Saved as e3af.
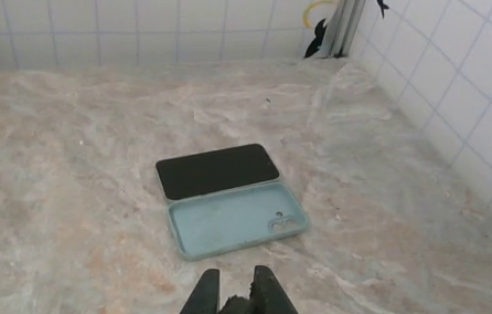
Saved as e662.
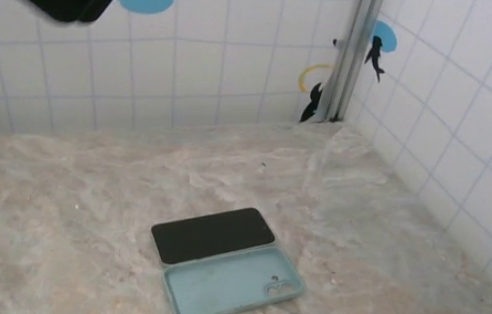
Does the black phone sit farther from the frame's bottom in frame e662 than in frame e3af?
No
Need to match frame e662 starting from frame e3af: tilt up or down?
Up
